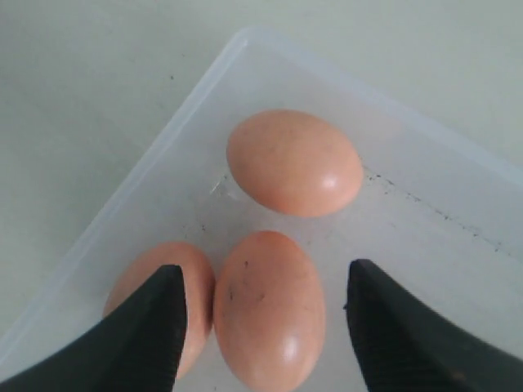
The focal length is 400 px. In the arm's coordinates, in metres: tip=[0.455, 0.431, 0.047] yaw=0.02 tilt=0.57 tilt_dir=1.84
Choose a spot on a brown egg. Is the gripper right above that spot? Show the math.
Brown egg: at (270, 305)
Where the gripper would land: (273, 288)
Offset right in the image ≈ -0.001 m
Offset up in the image ≈ -0.006 m
Image right, in the arm's axes = (cos(yaw), sin(yaw)) = (cos(0.02), sin(0.02)) = (1.000, 0.020)
Image up, in the arm's axes = (-sin(yaw), cos(yaw)) = (-0.020, 1.000)
Move = offset right × image right + offset up × image up = -0.001 × (1.000, 0.020) + (-0.006) × (-0.020, 1.000) = (-0.001, -0.006) m
Goal = tip + move = (0.455, 0.431) + (-0.001, -0.006) = (0.454, 0.425) m
Distance to move = √((-0.001)² + (-0.006)²) = 0.006 m
Lined up (within 0.02 m)? 0.006 < 0.02, so yes
